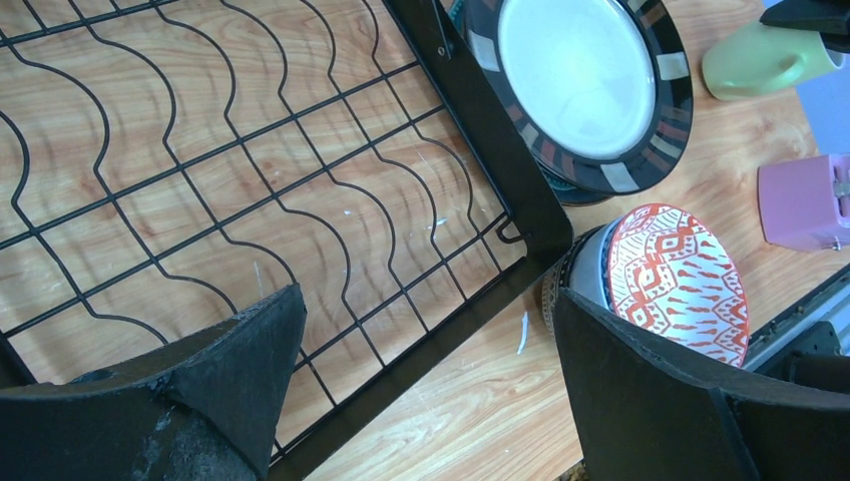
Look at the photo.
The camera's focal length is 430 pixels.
Work out how far the gripper fingertips are from the black-rimmed cream plate at (582, 60). Answer: roughly 0.289 metres
